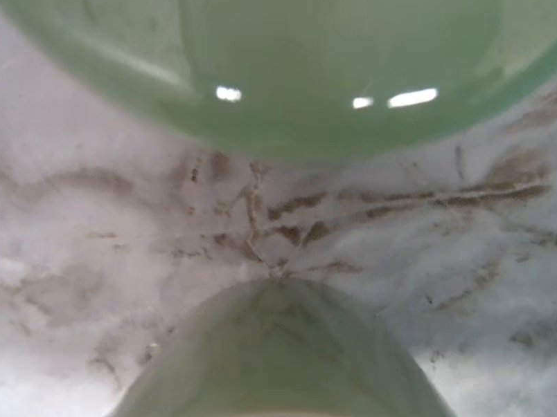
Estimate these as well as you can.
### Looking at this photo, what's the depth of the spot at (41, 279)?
13.0cm

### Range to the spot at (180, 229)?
12.9cm

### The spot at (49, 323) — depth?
13.1cm

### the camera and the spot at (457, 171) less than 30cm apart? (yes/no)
yes

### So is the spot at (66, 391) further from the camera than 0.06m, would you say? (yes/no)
yes

